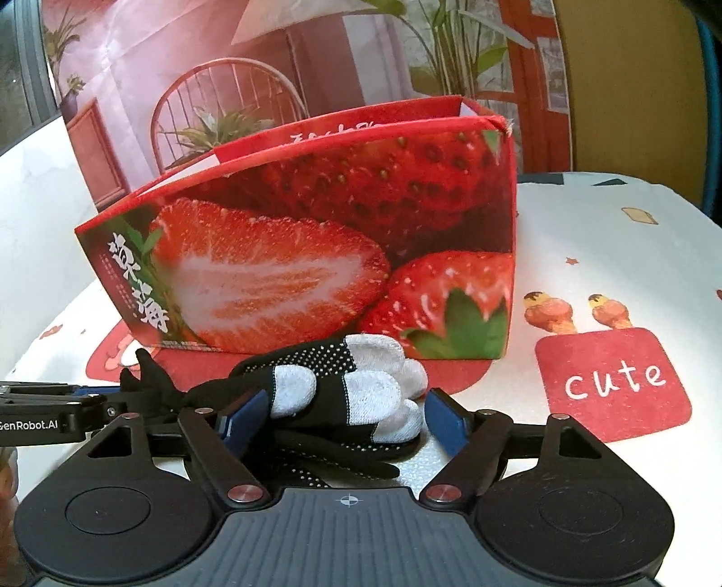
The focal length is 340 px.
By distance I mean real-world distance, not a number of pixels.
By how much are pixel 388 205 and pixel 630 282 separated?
228 mm

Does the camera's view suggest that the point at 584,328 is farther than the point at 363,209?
Yes

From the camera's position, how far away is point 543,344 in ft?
0.622

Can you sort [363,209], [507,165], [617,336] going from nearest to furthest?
[507,165]
[363,209]
[617,336]

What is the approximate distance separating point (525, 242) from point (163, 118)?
0.833 metres

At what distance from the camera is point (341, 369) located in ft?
0.470

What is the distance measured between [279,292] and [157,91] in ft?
2.593

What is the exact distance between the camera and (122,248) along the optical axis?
21.0cm

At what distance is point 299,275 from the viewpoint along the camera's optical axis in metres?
0.183

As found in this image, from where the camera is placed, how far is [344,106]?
58.4cm

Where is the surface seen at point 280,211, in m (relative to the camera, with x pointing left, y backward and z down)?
(0.034, -0.161, -0.052)

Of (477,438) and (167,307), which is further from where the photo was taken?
(167,307)

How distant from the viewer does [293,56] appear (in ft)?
1.715

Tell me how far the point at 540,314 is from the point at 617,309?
68 millimetres

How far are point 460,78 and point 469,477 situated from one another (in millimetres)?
677

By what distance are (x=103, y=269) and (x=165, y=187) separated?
0.413 feet

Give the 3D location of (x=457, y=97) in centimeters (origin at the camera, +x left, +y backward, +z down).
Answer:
(-11.6, -28.8, -22.9)

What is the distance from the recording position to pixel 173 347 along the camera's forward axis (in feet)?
0.881

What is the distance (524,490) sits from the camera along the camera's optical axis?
5.3 centimetres

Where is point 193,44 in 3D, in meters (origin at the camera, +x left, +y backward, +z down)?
(0.346, -0.511, -0.606)

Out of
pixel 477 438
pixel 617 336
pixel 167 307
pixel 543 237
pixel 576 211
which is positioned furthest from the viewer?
pixel 576 211

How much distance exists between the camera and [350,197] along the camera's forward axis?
0.484 ft

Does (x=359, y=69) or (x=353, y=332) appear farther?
(x=359, y=69)
